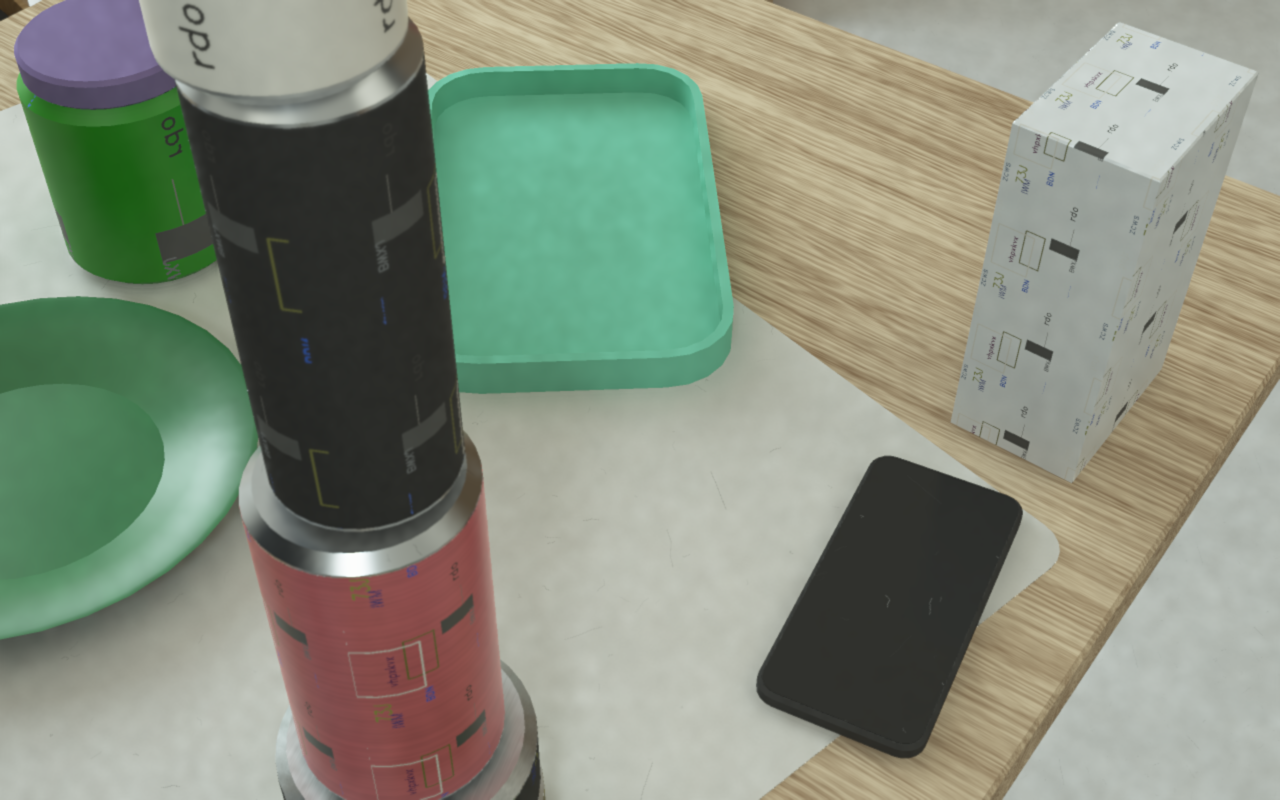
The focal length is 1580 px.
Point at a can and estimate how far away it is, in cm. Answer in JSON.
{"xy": [384, 640], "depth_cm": 42.8}
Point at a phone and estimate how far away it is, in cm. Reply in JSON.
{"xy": [891, 606], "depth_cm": 62.9}
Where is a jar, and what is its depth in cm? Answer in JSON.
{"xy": [112, 143], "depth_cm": 71.2}
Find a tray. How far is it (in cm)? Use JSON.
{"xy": [580, 228], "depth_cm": 80.7}
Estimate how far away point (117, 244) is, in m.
0.753
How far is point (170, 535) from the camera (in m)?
0.645
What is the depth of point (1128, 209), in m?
0.590
